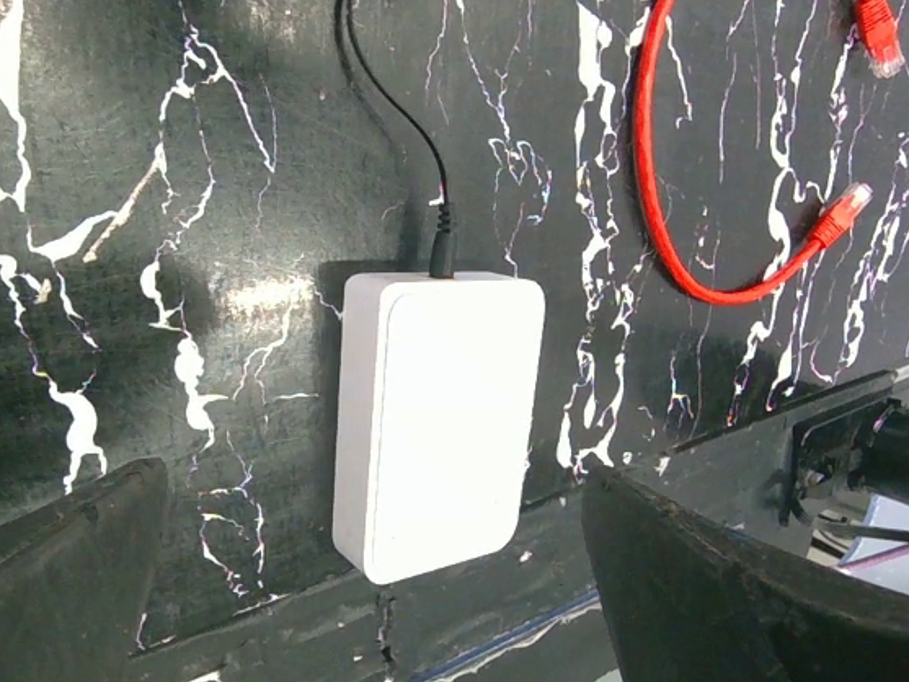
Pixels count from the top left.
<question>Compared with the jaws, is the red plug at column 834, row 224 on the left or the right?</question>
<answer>right</answer>
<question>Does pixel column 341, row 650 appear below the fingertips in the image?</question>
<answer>yes</answer>
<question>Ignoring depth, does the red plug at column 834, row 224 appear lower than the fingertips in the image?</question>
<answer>no</answer>
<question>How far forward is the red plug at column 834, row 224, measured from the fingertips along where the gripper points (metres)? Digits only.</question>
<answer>0.221</answer>
